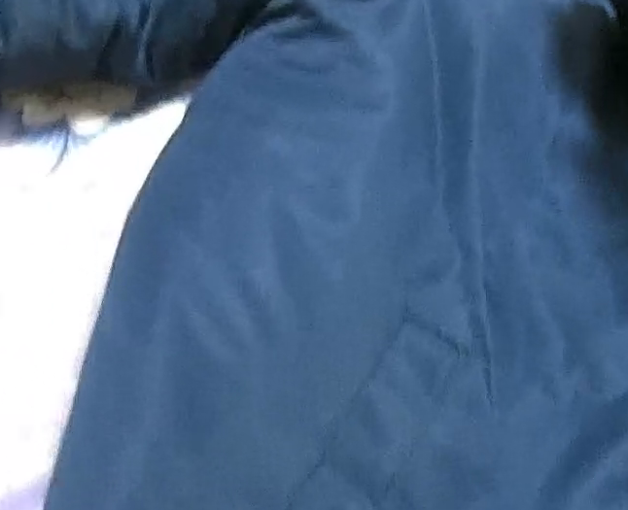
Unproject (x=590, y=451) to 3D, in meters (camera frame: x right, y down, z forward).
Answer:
(0.098, 0.066, 0.235)

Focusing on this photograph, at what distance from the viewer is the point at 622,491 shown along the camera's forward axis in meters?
0.228

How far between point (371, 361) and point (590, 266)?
0.116m

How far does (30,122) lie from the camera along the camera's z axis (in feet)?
1.016

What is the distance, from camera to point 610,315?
271mm

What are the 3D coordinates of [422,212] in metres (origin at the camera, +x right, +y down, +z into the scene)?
(0.039, -0.016, 0.261)

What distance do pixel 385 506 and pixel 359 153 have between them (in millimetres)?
123

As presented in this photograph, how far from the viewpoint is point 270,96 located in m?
0.262

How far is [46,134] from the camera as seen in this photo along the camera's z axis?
1.010 feet

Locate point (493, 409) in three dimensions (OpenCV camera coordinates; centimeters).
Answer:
(6.0, 5.1, 23.4)

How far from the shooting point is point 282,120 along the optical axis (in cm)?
25.5

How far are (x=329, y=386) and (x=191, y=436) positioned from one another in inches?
1.80

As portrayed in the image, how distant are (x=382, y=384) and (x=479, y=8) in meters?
0.213

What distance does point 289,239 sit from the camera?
0.744 feet

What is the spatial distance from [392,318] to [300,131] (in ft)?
0.242

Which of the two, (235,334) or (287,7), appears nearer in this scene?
(235,334)

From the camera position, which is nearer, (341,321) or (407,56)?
(341,321)

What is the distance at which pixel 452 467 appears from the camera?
21.7 cm

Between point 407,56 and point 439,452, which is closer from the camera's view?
point 439,452

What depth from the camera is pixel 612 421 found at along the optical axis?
244 millimetres

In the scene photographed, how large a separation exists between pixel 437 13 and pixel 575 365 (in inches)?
6.73
